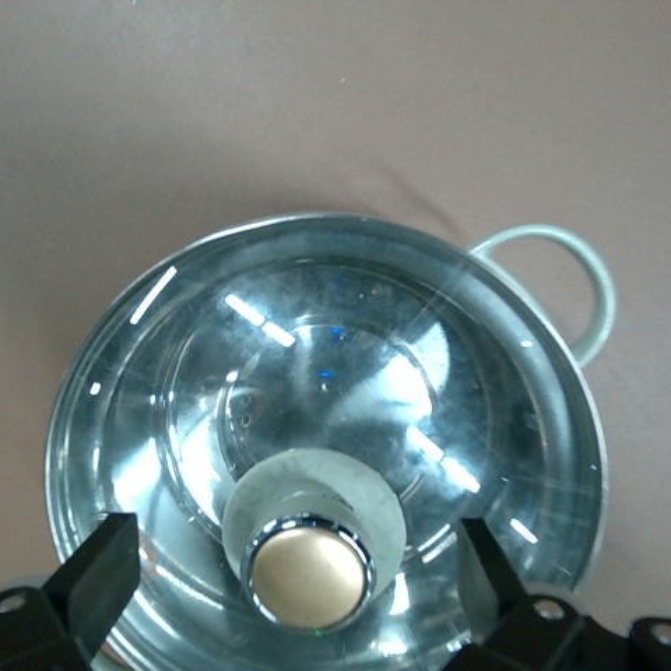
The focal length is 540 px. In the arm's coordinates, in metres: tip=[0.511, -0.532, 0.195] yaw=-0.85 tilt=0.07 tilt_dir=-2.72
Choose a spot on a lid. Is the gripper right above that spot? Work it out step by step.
Lid: pixel (315, 390)
Spot straight below the gripper: (300, 536)
Offset right in the picture ≈ -0.004 m
Offset up in the picture ≈ 0.003 m
Picture right, in the arm's axes = (cos(yaw), sin(yaw)) = (cos(-0.85), sin(-0.85)) = (0.660, -0.751)
Picture up, in the arm's axes = (-sin(yaw), cos(yaw)) = (0.751, 0.660)
Move = offset right × picture right + offset up × picture up = -0.004 × (0.660, -0.751) + 0.003 × (0.751, 0.660) = (0.000, 0.005) m
New position = tip + move = (0.511, -0.532) + (0.000, 0.005) = (0.511, -0.527) m
Length of the move = √(0.000² + 0.005²) = 0.005 m
Lined up (within 0.02 m)? 0.005 < 0.02, so yes
